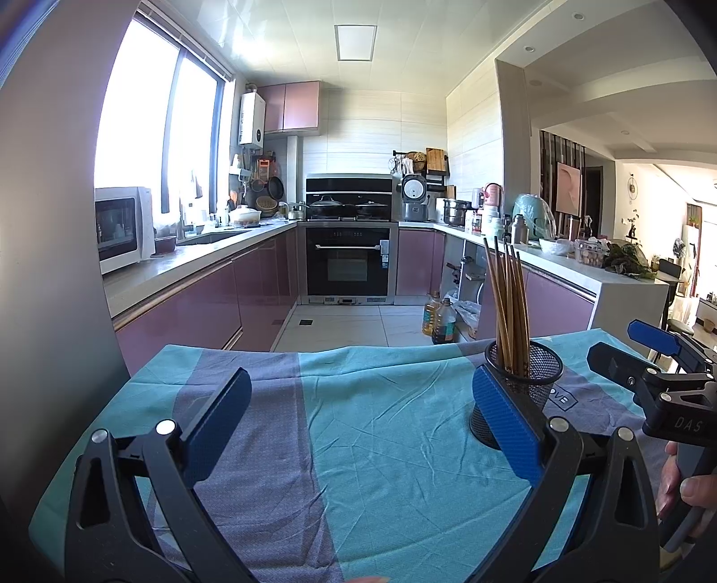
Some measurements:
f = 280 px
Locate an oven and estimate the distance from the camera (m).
(350, 260), 2.40 m

